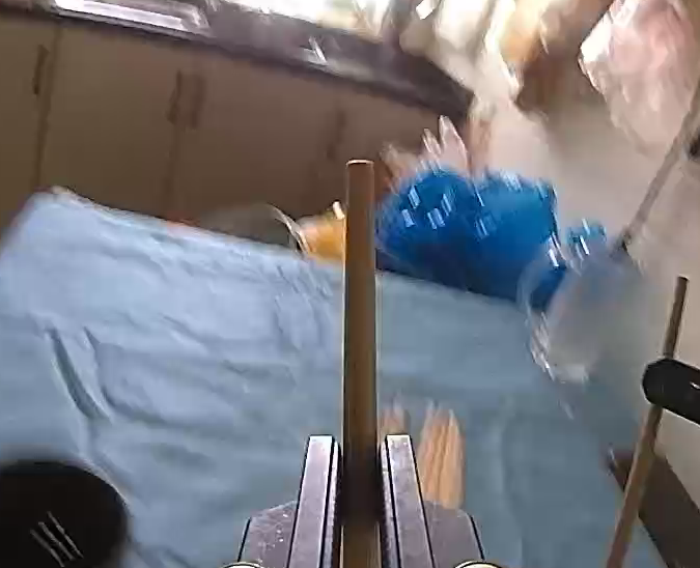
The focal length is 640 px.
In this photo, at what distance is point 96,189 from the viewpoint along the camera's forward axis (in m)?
1.608

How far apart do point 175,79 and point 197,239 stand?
94.9 cm

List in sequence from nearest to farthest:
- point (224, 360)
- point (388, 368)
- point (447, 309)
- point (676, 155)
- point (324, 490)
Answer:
point (324, 490), point (224, 360), point (388, 368), point (447, 309), point (676, 155)

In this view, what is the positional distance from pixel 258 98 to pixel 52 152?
0.572 meters

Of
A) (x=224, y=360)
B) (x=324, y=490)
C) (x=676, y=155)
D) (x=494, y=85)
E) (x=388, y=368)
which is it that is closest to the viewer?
(x=324, y=490)

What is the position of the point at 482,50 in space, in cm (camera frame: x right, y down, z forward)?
(35.9, -63.6, 162.5)

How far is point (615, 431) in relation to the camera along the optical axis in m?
0.641

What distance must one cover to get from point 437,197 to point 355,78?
2.174ft

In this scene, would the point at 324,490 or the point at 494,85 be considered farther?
the point at 494,85

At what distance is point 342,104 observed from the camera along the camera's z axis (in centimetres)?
158.9

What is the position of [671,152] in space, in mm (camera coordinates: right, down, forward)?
(470, -193, 835)

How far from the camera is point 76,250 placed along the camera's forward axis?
0.601 meters

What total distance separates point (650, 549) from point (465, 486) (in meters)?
0.188

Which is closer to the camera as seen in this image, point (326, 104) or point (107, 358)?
point (107, 358)

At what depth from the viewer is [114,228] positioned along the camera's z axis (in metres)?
0.661

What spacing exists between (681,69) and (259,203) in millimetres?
1150

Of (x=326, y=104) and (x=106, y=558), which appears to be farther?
(x=326, y=104)

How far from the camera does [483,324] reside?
75.5 cm

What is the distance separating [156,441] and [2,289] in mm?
213

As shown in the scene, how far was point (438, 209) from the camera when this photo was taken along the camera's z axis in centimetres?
101.6

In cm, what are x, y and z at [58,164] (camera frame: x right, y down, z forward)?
(-77.8, -32.0, 155.6)

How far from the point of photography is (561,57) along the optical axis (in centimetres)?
112.6

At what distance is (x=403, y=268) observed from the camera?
3.429ft
